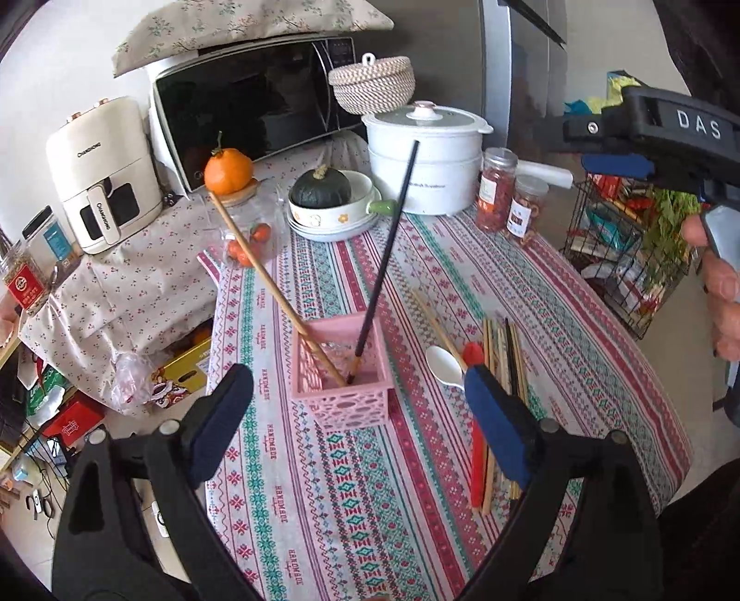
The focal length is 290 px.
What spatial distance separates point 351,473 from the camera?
0.768 ft

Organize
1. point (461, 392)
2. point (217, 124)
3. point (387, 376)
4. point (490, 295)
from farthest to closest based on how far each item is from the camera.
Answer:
point (217, 124) → point (490, 295) → point (461, 392) → point (387, 376)

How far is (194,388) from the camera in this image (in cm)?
62.1

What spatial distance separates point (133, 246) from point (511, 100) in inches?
34.60

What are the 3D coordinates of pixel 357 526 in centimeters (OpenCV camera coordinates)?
(0.0, 21.5, 19.4)

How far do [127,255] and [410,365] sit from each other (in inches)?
22.19

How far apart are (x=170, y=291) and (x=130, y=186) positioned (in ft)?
0.804

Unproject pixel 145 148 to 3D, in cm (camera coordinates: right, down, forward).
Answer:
(-44.0, -29.6, 41.2)

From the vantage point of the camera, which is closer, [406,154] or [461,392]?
[461,392]

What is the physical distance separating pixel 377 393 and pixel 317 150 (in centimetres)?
61.3

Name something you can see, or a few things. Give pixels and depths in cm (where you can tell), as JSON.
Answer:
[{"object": "white spoon", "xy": [443, 364], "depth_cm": 30.8}, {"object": "black chopstick", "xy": [388, 244]}, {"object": "wooden chopstick", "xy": [273, 285]}, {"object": "pink basket", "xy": [342, 370]}, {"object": "white pot", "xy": [426, 156], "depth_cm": 41.5}, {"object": "red spoon", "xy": [473, 353], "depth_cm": 30.9}]

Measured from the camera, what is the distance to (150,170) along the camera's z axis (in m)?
0.437

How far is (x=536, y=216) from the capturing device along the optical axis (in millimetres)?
387

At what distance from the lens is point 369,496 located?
216 mm

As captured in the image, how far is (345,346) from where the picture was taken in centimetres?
27.3

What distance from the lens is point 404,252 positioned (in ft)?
1.481

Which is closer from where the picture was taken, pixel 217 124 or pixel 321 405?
pixel 321 405

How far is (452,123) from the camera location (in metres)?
0.415
